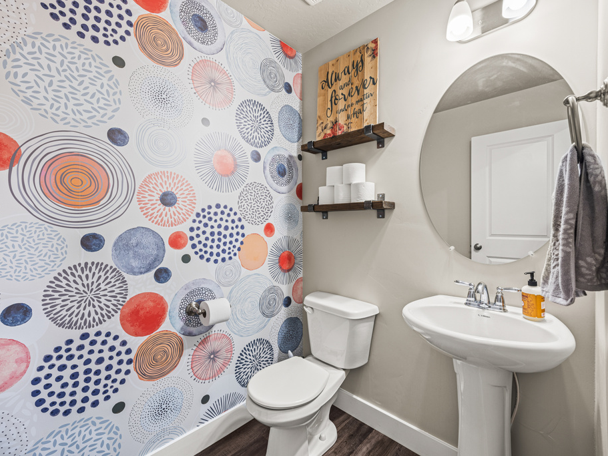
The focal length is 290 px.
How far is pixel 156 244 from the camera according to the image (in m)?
1.33

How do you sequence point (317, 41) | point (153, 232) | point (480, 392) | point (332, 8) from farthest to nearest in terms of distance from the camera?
point (317, 41) > point (332, 8) > point (153, 232) > point (480, 392)

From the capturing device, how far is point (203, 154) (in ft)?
4.94

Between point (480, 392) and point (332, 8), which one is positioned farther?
point (332, 8)

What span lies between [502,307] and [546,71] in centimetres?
96

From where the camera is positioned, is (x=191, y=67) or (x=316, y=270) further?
(x=316, y=270)

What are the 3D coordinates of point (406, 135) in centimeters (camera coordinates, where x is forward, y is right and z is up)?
(153, 54, 49)

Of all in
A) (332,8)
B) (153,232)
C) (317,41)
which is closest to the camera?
(153,232)

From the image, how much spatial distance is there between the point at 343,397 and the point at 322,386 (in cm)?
54

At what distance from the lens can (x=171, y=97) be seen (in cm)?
139

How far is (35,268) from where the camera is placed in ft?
3.37

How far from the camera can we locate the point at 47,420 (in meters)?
1.06

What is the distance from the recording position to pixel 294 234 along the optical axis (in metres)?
1.99

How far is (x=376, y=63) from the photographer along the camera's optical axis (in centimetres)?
164

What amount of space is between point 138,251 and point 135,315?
286mm

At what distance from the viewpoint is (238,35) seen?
5.43 ft

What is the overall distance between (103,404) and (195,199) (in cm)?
97

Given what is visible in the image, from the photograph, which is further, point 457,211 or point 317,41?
point 317,41

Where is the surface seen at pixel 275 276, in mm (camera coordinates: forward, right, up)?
(1855, -189, -312)

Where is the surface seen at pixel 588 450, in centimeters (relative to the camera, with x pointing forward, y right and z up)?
(109, 105, -83)

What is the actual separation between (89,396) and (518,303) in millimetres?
1802

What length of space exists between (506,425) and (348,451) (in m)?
0.77

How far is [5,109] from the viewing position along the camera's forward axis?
0.97 metres
